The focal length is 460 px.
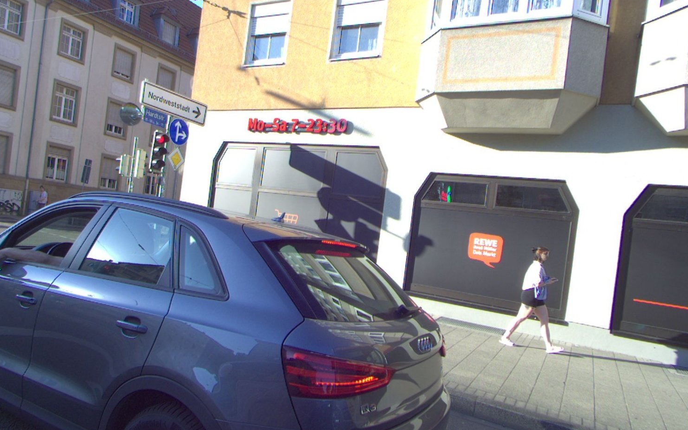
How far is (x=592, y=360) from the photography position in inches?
281

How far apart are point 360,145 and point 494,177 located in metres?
2.89

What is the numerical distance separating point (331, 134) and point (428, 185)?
254 centimetres

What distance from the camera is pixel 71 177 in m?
26.0

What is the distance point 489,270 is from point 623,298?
2170 millimetres

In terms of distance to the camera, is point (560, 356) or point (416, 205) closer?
point (560, 356)

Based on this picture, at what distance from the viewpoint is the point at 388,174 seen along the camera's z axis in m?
9.88

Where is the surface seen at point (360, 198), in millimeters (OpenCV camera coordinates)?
(341, -355, 10220)

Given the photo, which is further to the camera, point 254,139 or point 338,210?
point 254,139

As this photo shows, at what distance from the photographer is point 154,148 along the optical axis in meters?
30.9

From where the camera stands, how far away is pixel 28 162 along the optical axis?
23724 mm

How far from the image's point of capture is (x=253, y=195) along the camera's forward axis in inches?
453

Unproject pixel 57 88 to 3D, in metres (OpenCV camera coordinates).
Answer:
(-16.12, -6.83, 25.04)

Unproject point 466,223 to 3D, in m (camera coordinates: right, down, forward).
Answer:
(2.39, 0.17, 9.22)

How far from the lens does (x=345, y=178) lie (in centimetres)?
1042

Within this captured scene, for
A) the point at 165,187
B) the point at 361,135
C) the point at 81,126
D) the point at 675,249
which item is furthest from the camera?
the point at 165,187

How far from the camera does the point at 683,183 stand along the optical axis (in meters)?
7.75

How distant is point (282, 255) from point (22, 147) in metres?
27.3

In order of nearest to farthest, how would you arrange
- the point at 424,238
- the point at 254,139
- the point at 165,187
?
the point at 424,238
the point at 254,139
the point at 165,187

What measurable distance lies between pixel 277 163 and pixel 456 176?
4350 mm

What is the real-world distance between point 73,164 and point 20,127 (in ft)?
11.1

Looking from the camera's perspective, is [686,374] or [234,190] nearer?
[686,374]

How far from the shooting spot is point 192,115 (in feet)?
35.2
